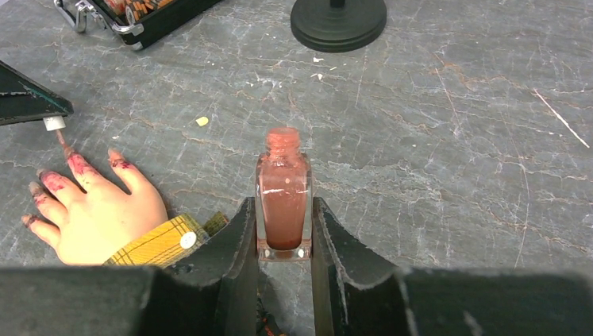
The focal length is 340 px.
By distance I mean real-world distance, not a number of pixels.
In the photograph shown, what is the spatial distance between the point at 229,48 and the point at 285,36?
6.7 centimetres

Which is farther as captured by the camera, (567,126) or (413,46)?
(413,46)

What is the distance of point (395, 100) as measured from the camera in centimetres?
33.3

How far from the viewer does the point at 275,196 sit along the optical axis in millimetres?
118

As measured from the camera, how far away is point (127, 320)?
0.032m

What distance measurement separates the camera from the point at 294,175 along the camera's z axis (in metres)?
0.118

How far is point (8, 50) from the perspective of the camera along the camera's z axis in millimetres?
452

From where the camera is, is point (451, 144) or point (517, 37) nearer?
point (451, 144)

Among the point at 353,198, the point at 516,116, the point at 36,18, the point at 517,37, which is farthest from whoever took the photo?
the point at 36,18

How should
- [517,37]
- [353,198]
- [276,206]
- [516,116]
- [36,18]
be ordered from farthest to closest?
1. [36,18]
2. [517,37]
3. [516,116]
4. [353,198]
5. [276,206]

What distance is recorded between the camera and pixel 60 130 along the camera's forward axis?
1.199 ft

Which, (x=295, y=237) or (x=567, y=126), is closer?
(x=295, y=237)

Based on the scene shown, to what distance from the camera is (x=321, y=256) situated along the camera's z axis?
0.094m

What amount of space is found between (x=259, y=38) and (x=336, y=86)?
0.391 ft

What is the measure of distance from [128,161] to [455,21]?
1.236ft

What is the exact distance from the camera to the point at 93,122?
0.366 metres

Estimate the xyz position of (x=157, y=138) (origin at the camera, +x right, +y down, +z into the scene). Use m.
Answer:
(-0.141, -0.030, 0.344)

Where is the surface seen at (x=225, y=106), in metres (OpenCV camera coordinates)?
(-0.073, -0.064, 0.355)

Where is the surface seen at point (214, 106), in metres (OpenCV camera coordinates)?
(-0.086, -0.065, 0.357)

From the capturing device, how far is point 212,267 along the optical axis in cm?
7.7

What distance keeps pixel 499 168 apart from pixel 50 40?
21.89 inches

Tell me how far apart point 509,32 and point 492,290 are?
415mm

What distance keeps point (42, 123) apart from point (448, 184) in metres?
0.424
